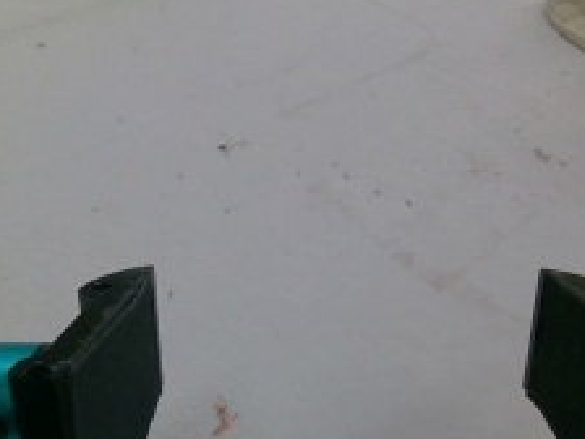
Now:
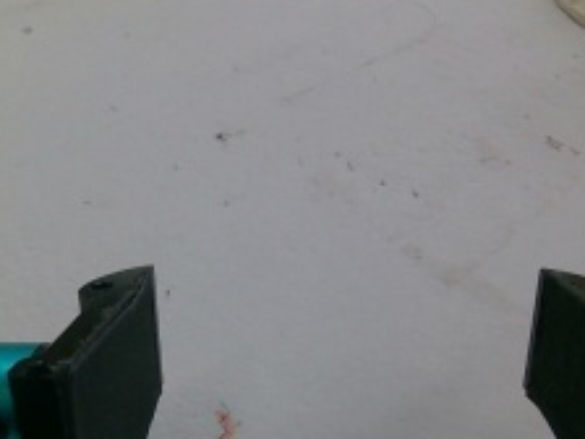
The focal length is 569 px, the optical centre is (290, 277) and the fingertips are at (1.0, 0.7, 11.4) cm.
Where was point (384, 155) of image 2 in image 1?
[379, 166]
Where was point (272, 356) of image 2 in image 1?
[268, 354]
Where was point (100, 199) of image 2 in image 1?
[108, 206]
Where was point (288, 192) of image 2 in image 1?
[287, 200]
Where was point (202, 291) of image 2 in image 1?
[203, 293]
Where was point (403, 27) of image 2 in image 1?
[400, 44]
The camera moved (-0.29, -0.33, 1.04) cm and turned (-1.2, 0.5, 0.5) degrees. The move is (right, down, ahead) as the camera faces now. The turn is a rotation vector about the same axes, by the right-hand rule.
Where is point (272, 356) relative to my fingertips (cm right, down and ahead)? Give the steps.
Match in image 1: (268, 354)
Lens distortion: small
Corrected for the turn = (268, 354) rotated by (1.2, -0.5, -0.5) degrees = (264, 342)
Shift in y = 342 - 356 = -14 px
Pixels from centre = 342 - 277 = 65 px
Depth = (focal length * move down - pixels from centre * move ahead) / shift = (569 * (-0.33) - 65 * 1.04) / (-14) = (-187.77 - 67.6) / (-14) = -255.37 / (-14) = 18.2 cm
Right of the camera = (x - centre x) * depth / focal length = (272 - 290) * 18.2 / 569 = -0.6 cm
Down from the camera = (y - centre y) * depth / focal length = (356 - 277) * 18.2 / 569 = 2.5 cm
Offset = (right, down, depth) - fingertips = (-0.6, 2.5, 18.2) - (1.0, 0.7, 11.4) = (-1.6, 1.8, 6.8) cm
If I closed now, would that point be between the fingertips? no
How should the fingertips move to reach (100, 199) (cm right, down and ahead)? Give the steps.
Match in image 1: (108, 206)
Lens distortion: small
Corrected for the turn = (108, 206) rotated by (1.2, -0.5, -0.5) degrees = (101, 195)
Shift in y = 195 - 199 = -4 px, too small to triangulate
Depth: about 22.6 cm
Right of the camera = (x - centre x) * depth / focal length = (100 - 290) * 22.6 / 569 = -7.5 cm
Down from the camera = (y - centre y) * depth / focal length = (199 - 277) * 22.6 / 569 = -3.1 cm
Offset = (right, down, depth) - fingertips = (-7.5, -3.1, 22.6) - (1.0, 0.7, 11.4) = (-8.5, -3.8, 11.2) cm
If I closed now, would that point be between the fingertips? no
